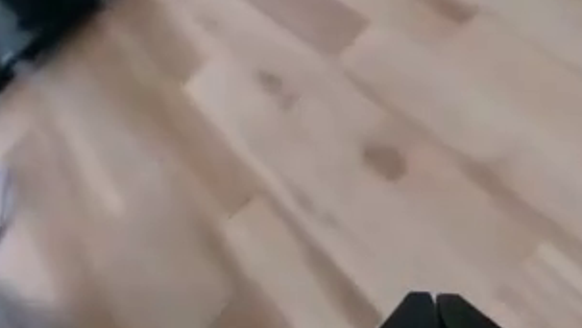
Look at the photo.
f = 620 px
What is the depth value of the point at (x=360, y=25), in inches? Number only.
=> 18.2
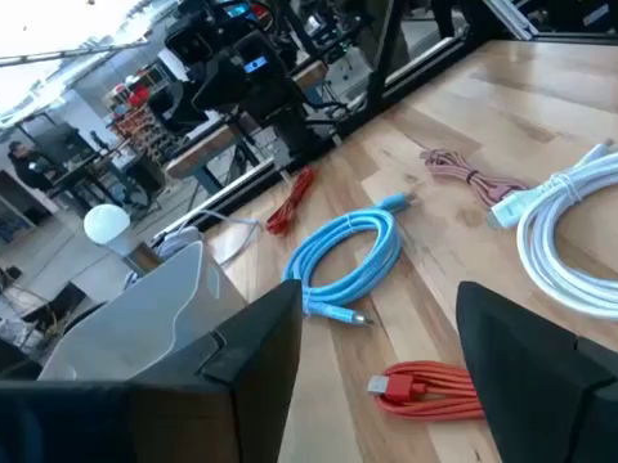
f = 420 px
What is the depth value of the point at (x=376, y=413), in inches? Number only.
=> 10.4
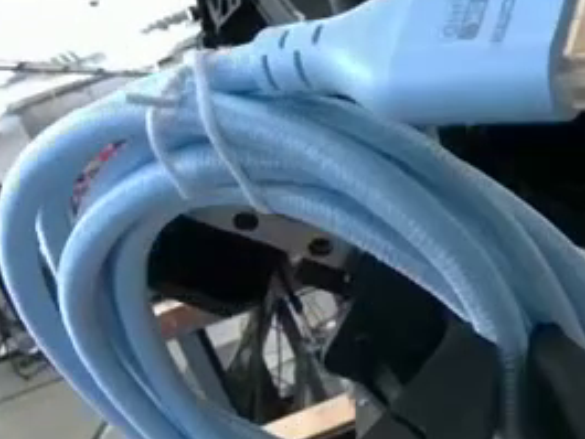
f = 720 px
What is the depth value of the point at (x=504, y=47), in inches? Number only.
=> 3.7
